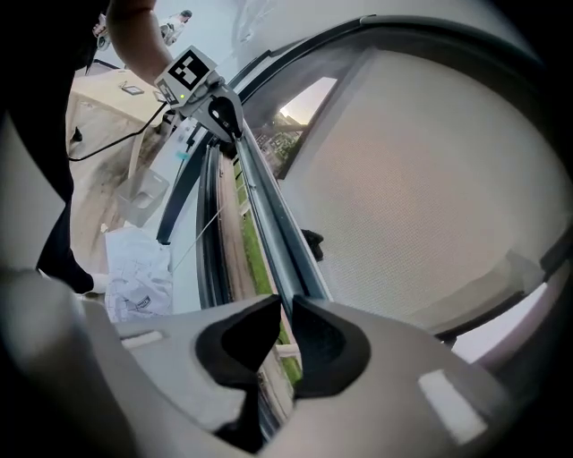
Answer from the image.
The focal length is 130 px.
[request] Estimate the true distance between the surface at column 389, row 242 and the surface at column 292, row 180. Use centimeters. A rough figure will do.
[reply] approx. 49 cm
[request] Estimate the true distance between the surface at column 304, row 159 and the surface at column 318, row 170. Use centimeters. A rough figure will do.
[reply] approx. 10 cm
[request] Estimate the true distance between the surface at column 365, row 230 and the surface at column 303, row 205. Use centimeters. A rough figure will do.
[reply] approx. 28 cm
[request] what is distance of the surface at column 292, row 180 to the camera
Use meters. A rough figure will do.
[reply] approx. 0.63 m
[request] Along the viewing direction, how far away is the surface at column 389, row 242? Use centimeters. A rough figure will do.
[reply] approx. 30 cm
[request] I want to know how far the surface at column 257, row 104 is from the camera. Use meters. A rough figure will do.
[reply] approx. 0.37 m
